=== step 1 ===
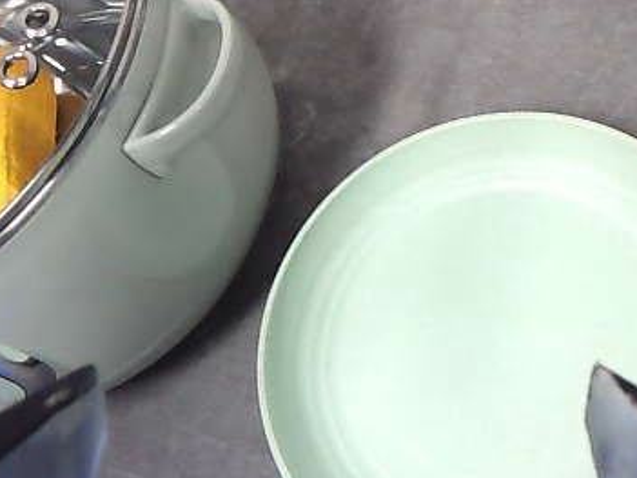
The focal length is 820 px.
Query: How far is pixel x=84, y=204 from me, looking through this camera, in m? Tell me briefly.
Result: It's 0.308 m away.
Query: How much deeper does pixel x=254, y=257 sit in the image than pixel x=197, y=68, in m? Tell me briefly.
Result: Close to 0.088 m.
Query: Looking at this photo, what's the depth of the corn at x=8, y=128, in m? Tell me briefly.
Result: I'd estimate 0.383 m.
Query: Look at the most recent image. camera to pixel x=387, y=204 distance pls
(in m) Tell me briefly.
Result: Looks like 0.379 m.
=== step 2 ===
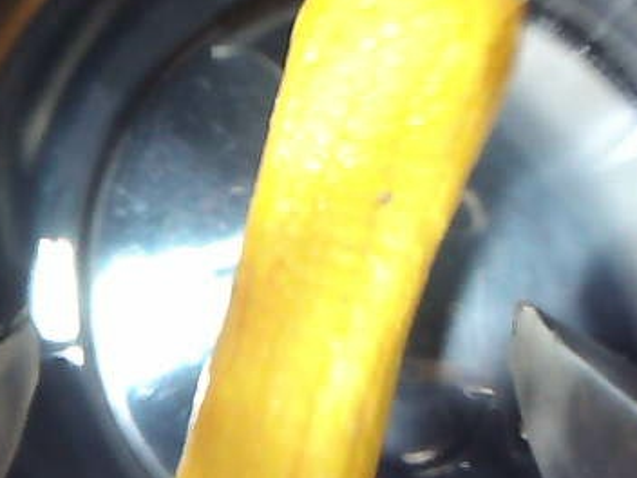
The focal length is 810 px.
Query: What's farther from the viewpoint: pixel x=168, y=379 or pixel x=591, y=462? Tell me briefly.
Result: Pixel x=168, y=379 is the more distant one.
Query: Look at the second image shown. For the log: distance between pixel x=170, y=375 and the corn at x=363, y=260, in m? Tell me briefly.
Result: It comes to 0.080 m.
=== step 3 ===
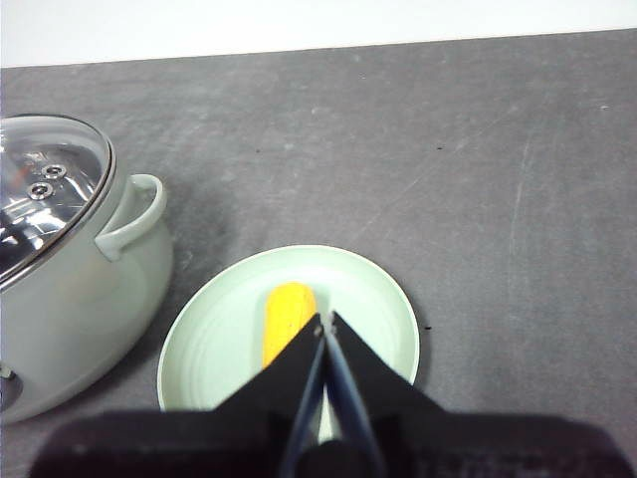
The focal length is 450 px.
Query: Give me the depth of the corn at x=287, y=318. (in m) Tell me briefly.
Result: I'd say 0.341 m.
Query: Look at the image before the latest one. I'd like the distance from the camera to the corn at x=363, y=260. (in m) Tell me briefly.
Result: Maybe 0.128 m.
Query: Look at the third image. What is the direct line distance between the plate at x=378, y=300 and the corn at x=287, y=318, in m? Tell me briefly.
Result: Approximately 0.082 m.
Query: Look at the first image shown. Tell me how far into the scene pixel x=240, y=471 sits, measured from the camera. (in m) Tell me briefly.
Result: It's roughly 0.375 m from the lens.
